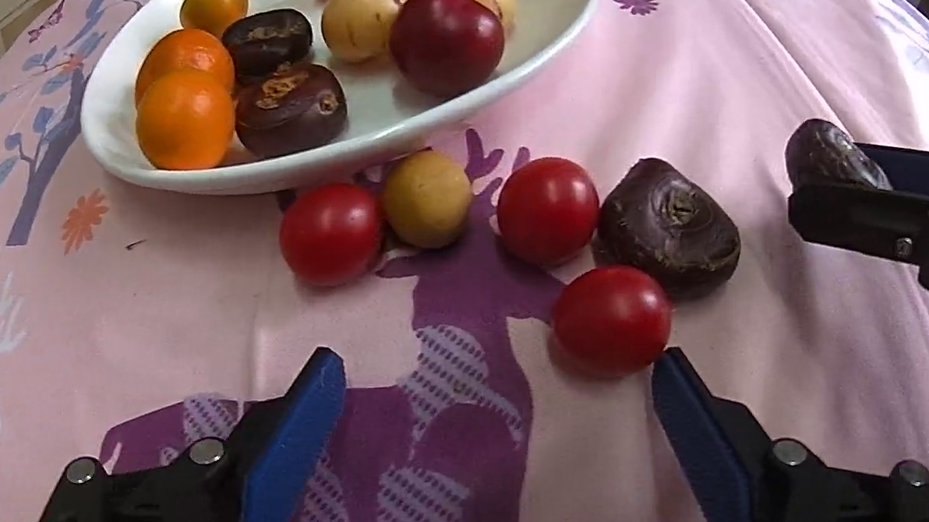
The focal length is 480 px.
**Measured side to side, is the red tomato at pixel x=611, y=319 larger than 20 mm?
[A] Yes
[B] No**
A

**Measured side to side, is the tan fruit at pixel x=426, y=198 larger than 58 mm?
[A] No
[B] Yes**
A

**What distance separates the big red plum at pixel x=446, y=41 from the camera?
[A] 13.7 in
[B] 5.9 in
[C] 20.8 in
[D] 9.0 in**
B

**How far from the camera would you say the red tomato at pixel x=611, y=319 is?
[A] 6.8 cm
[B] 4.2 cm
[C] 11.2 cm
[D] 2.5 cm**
C

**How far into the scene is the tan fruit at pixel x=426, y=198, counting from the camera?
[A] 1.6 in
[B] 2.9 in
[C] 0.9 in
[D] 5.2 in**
D

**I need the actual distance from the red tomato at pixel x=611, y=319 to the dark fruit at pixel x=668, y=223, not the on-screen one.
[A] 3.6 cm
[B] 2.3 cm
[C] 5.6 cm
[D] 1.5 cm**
A

